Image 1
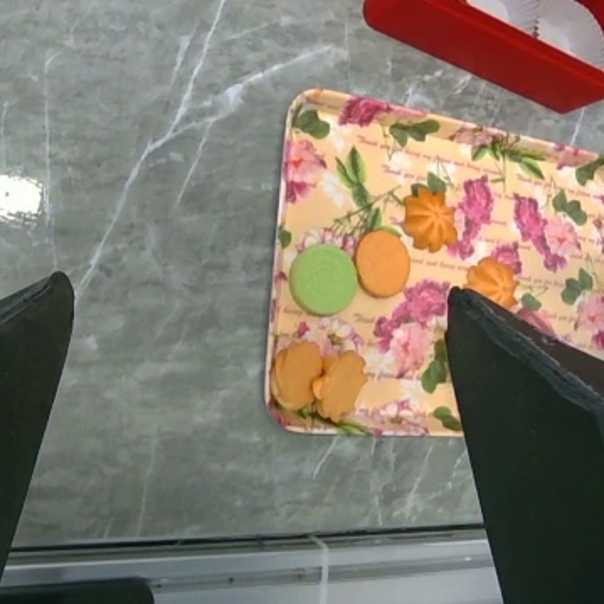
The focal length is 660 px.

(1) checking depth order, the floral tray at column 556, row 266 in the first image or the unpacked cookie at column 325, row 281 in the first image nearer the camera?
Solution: The unpacked cookie
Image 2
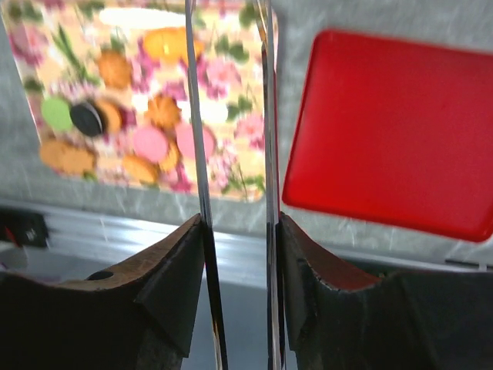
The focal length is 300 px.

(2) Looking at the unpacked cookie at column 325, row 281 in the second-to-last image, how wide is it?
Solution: About 4.5 centimetres
